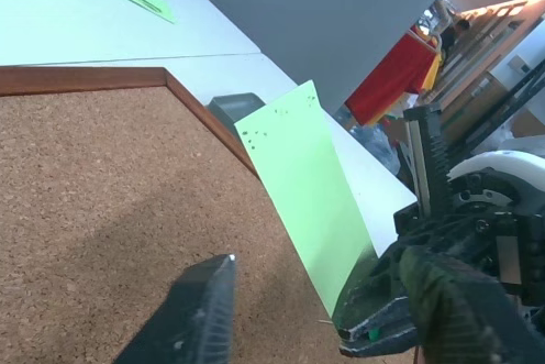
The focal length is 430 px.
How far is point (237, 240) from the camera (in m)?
0.24
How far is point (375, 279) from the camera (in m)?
0.14
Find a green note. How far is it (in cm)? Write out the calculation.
Position in the image: (287, 140)
Edges: (273, 103), (353, 265)
Span in pixels = √((353 − 273)² + (265 − 103)²) = 181 px
Physical span ≈ 6.4 cm
Distance from the camera = focal length × physical span ÷ span in pixels = 430 × 6.4 ÷ 181 = 15.2 cm
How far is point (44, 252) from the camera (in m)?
0.16
